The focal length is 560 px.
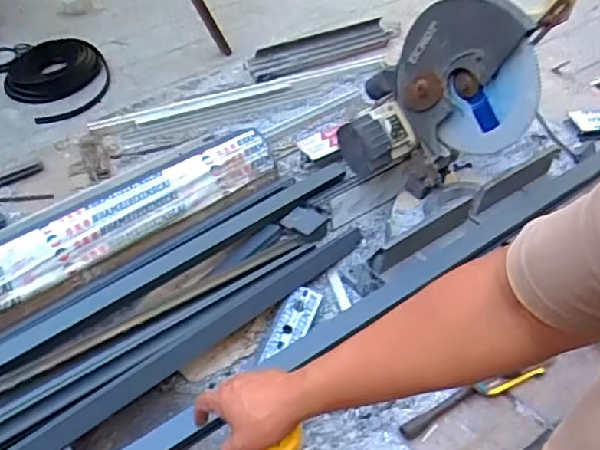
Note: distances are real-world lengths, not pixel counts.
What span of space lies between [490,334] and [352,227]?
26.25 inches

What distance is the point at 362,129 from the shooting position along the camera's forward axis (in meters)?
1.069

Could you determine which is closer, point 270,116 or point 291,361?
point 291,361

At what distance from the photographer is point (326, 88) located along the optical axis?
5.004ft

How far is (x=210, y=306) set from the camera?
3.073 feet

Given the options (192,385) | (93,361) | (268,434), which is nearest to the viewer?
(268,434)

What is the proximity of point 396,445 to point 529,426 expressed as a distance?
8.23 inches

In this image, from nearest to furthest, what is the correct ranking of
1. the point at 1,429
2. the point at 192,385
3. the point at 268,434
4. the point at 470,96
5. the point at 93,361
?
the point at 268,434 → the point at 1,429 → the point at 93,361 → the point at 192,385 → the point at 470,96

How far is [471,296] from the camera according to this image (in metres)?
0.499

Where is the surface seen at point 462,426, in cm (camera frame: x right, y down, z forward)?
(24.6, 30.9, 86.7)

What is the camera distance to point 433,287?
52.8cm

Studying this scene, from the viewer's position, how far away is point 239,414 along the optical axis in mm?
585

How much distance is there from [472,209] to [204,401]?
65.1cm

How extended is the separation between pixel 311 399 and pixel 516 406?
0.485 m

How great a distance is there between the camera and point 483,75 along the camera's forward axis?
0.971 metres

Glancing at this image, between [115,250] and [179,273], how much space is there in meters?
0.125

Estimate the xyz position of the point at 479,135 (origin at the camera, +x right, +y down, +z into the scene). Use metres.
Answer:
(0.302, -0.149, 1.029)

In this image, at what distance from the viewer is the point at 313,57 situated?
1608mm

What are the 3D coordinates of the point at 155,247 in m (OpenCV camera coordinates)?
(-0.267, 0.043, 1.016)

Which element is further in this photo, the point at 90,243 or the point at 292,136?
the point at 292,136

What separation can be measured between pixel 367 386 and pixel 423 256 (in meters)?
0.500

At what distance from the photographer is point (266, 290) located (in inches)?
38.76

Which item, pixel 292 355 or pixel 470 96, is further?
pixel 470 96
